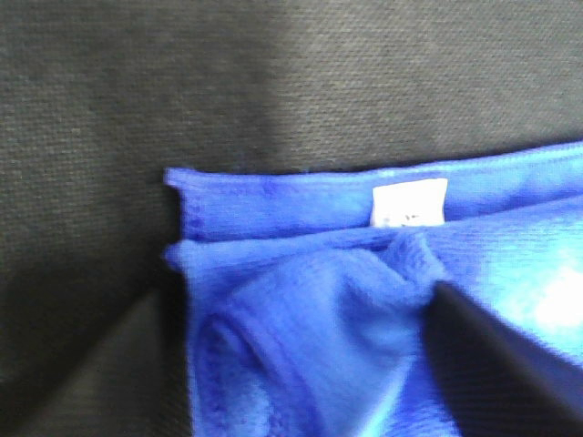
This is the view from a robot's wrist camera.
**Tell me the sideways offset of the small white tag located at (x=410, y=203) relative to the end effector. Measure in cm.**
Right 3.6 cm.

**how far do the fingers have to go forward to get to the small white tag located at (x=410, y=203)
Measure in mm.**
22 mm.

